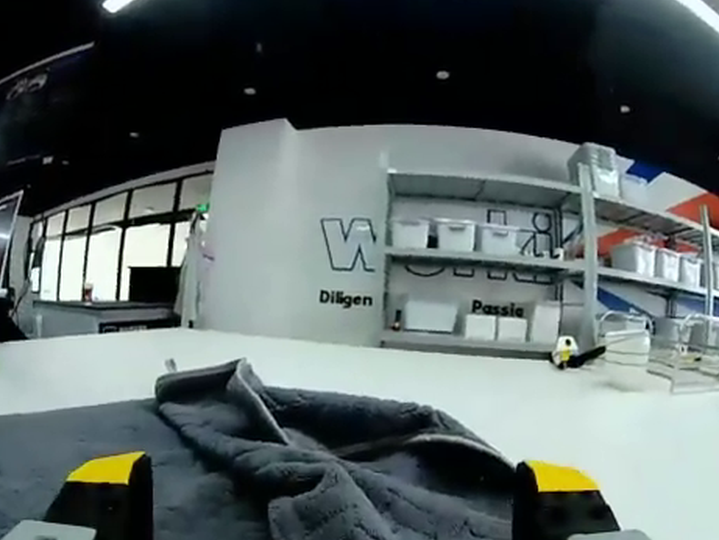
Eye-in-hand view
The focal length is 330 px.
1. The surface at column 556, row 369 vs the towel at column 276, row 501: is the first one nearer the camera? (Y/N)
N
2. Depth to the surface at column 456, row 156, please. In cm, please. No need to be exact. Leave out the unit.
281
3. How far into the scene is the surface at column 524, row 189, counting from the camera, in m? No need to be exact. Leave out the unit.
2.24
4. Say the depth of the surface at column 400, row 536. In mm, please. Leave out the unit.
143
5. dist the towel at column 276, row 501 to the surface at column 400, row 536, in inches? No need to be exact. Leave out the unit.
3
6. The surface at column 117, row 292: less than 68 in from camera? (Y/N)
N
